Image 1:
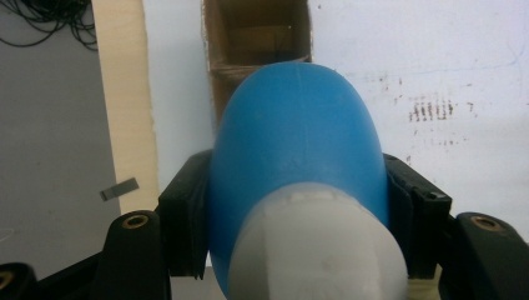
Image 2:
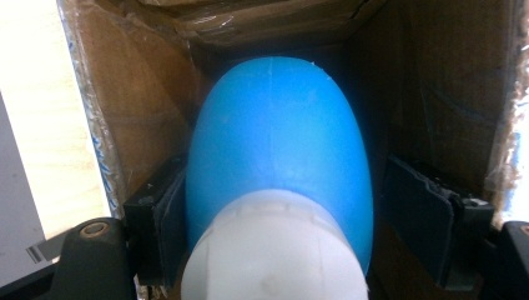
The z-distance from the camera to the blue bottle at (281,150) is 7.1 cm.
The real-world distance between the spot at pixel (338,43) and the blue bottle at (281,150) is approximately 14.0 cm.
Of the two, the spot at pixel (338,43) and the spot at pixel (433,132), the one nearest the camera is the spot at pixel (433,132).
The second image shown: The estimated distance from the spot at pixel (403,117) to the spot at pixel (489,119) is 3.1 cm.
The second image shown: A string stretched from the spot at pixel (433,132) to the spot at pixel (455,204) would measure 2.9 cm.
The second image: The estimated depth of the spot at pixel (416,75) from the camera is 9.8 cm.
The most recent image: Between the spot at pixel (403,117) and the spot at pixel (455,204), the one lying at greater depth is the spot at pixel (403,117).
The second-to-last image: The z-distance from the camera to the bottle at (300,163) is 7.5 cm.
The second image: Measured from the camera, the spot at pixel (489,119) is 6.8 cm away.
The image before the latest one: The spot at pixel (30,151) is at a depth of 115.6 cm.
